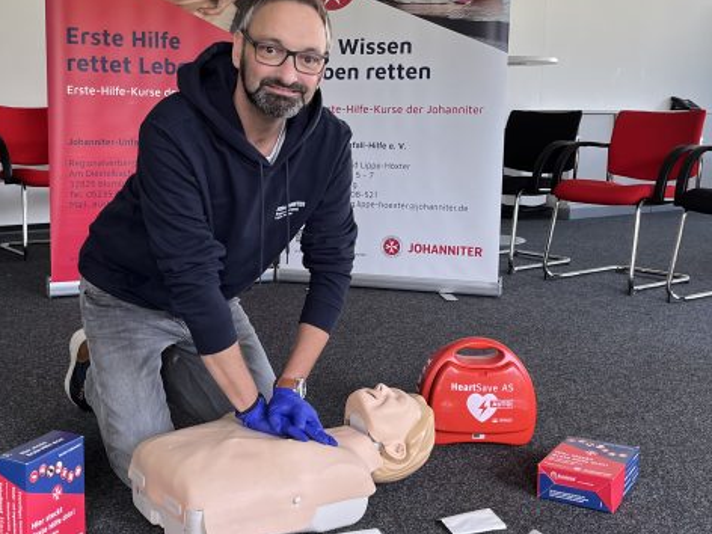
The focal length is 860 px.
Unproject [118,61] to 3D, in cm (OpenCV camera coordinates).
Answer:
(-105, -91, 372)

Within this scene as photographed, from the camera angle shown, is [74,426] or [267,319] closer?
[74,426]

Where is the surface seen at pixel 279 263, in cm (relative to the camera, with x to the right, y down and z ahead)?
(-38, -2, 433)

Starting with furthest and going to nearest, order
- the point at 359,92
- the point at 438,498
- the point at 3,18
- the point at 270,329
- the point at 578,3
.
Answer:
1. the point at 578,3
2. the point at 3,18
3. the point at 359,92
4. the point at 270,329
5. the point at 438,498

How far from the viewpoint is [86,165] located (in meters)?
3.75

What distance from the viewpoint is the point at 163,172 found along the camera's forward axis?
5.48ft

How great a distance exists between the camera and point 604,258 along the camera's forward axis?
17.4ft

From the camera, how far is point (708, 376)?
2973 mm

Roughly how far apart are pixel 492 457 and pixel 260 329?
1.40m

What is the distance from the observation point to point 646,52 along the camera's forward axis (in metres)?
7.88

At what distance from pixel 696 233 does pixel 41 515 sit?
5839 millimetres

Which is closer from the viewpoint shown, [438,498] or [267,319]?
[438,498]

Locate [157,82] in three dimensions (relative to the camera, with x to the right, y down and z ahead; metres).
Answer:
(-0.89, -0.83, 3.80)

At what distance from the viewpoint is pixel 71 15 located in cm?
361

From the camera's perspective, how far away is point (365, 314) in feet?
12.0

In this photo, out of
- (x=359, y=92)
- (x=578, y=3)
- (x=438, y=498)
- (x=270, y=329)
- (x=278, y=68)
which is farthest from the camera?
(x=578, y=3)

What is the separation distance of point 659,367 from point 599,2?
206 inches

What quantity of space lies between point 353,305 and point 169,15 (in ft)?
5.04

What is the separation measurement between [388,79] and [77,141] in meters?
1.43

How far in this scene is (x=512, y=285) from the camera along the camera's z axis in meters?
4.38

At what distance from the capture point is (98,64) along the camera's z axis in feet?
12.1

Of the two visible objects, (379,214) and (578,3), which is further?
(578,3)

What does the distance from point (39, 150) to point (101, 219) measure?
3.47 meters
